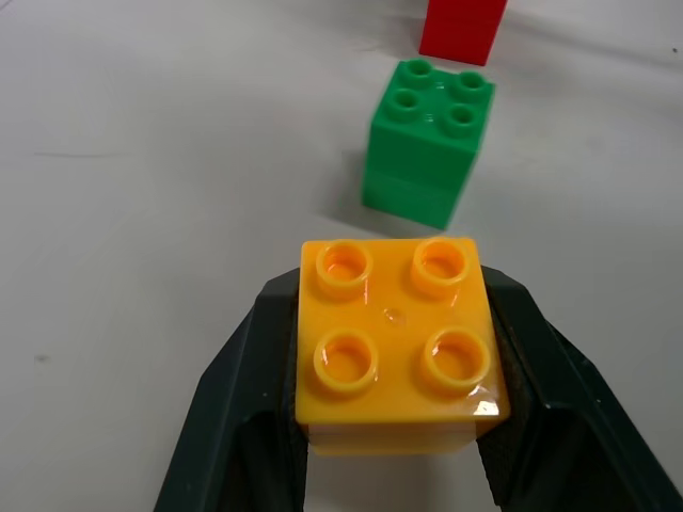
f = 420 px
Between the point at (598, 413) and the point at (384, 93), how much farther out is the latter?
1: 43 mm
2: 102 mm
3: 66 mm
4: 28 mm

3

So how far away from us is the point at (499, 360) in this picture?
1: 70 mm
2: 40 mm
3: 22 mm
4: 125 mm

1

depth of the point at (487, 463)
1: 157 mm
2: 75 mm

2

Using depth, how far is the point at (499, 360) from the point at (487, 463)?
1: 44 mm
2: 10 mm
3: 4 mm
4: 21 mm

4

